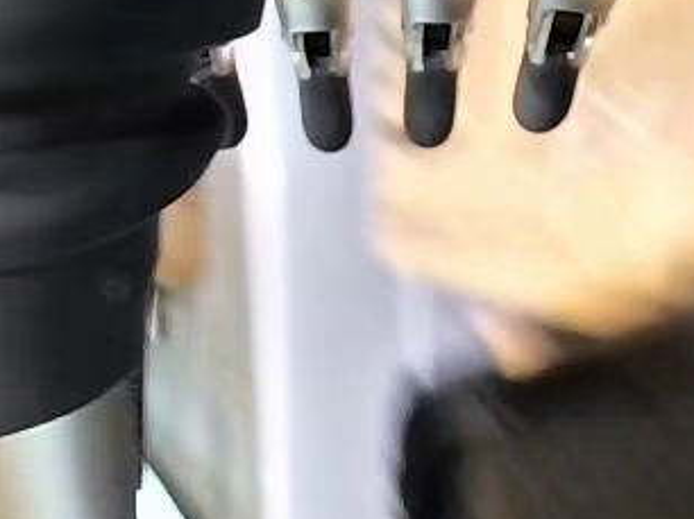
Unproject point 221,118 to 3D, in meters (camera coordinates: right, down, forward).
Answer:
(-0.012, -0.013, 0.068)

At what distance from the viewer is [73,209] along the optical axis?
0.197 ft

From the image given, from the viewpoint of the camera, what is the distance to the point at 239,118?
12.3 centimetres

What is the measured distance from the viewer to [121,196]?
62 millimetres

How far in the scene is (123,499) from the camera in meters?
0.085

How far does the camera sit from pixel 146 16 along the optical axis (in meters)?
0.055

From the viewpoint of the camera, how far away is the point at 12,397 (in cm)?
6.8

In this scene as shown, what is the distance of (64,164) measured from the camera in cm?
5.8

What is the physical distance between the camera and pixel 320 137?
17.2 centimetres

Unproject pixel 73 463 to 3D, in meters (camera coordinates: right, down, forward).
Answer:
(-0.028, 0.021, 0.076)

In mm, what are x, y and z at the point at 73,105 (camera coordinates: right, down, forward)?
(-20, -11, 55)

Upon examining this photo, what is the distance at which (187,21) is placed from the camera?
0.058 m
